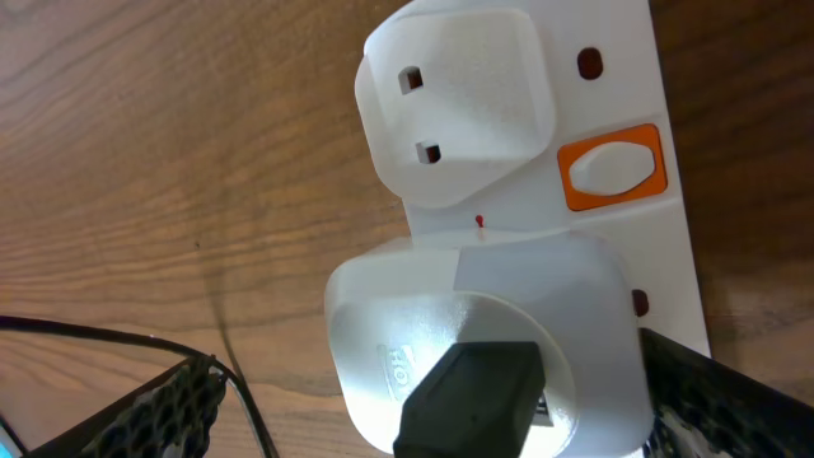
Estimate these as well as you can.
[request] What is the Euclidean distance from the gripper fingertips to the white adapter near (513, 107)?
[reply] 66 millimetres
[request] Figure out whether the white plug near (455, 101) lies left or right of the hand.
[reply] Right
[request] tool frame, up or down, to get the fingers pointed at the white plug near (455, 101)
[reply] Up
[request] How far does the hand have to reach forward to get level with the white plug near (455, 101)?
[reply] 30 millimetres
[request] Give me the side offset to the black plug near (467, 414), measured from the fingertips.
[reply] 9 millimetres to the right
